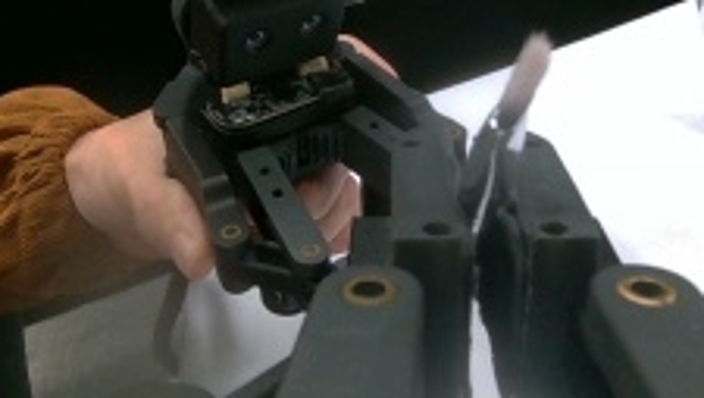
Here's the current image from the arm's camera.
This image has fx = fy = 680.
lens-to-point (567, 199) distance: 8 cm
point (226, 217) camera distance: 19 cm
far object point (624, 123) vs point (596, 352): point (624, 123)
